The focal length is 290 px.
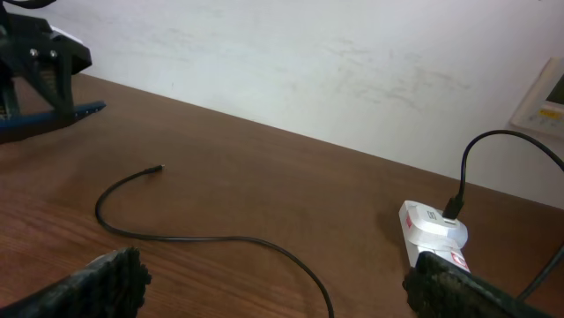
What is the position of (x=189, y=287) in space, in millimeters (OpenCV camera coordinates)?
(-85, 121, 267)

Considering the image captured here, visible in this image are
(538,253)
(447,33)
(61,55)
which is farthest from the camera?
(447,33)

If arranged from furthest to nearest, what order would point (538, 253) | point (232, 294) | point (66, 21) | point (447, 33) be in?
1. point (66, 21)
2. point (447, 33)
3. point (538, 253)
4. point (232, 294)

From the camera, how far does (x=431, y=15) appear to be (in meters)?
0.495

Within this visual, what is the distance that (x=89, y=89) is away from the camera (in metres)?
0.606

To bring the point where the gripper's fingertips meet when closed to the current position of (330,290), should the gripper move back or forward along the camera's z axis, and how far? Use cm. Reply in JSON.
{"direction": "forward", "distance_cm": 20.3}

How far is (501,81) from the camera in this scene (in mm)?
517

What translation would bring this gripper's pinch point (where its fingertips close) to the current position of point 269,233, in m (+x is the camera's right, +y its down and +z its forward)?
(-0.012, 0.058, 0.256)

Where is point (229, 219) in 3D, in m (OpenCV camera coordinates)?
(-0.062, 0.077, 0.358)

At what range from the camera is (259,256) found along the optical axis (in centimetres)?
31.6

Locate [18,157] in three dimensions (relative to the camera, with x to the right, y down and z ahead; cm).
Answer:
(-34.3, 0.0, 37.2)

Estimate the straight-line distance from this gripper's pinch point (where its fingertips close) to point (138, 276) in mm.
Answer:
45

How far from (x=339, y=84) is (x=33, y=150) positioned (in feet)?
1.697

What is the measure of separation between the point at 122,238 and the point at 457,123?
1.979ft

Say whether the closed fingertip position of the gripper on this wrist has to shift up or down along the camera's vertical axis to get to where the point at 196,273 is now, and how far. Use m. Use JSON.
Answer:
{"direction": "down", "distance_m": 0.079}

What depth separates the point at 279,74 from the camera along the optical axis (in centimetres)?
59.3

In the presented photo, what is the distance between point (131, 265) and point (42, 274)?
238mm

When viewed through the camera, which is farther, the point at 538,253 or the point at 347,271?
the point at 538,253

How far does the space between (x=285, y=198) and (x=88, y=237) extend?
0.795 ft

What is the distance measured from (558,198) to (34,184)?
90.7cm

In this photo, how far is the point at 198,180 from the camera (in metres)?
0.412

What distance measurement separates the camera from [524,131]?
538 mm

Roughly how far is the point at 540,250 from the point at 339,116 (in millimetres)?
402

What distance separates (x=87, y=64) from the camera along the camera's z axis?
1.265ft

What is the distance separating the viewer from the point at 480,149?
0.578 m

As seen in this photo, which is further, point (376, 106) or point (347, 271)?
point (376, 106)

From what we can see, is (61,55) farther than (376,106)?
No
